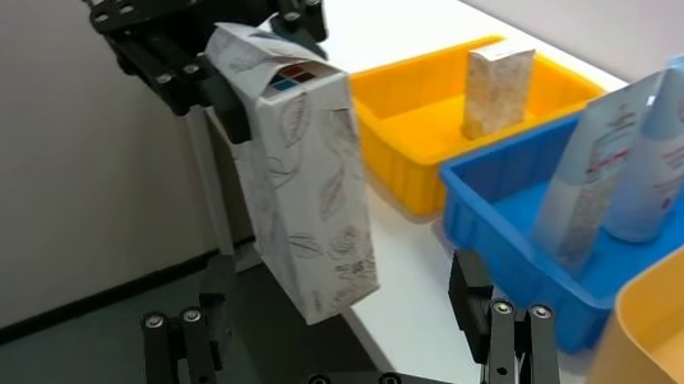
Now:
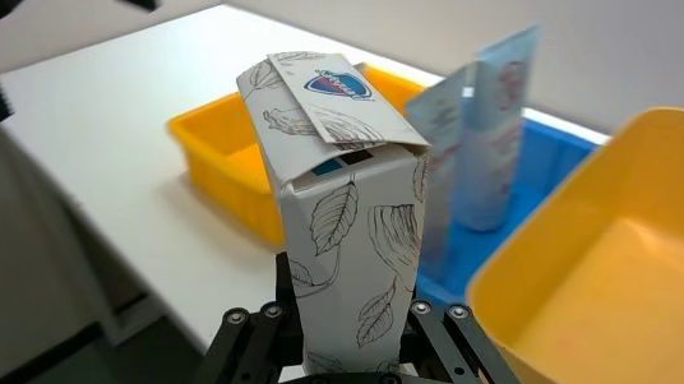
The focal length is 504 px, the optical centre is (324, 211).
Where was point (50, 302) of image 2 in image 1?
[185, 224]
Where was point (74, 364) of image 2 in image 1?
[195, 281]
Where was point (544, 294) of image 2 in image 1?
out of view
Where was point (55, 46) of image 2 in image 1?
out of view
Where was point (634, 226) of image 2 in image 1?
out of view
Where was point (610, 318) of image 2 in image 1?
out of view
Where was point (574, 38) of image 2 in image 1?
out of view
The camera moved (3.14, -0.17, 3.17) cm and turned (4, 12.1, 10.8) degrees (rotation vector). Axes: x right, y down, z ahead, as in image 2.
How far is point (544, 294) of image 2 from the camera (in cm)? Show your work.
In image 1: out of view, so can't triangulate
Estimated depth ≈ 39.1 cm
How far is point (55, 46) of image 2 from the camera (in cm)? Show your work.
In image 1: out of view, so can't triangulate
Estimated depth ≈ 83.8 cm
